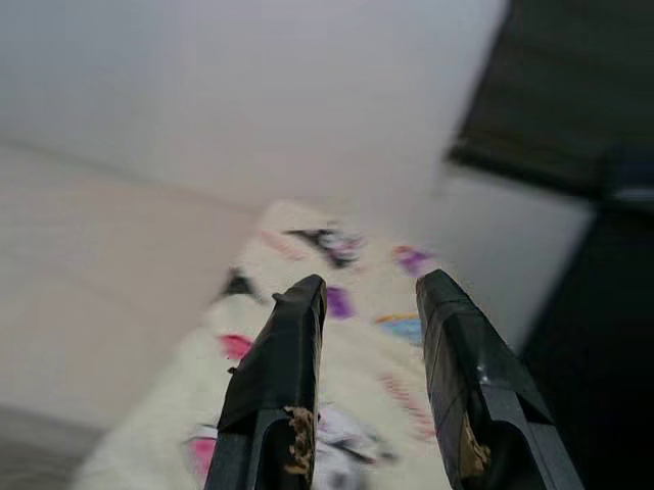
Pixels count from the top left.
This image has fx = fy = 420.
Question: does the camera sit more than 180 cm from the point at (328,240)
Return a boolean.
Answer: False

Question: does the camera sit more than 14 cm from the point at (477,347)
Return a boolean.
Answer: False

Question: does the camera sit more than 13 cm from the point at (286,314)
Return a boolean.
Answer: False

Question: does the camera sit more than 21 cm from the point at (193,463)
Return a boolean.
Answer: True

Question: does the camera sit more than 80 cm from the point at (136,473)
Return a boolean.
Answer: False

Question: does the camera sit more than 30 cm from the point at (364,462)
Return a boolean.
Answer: True

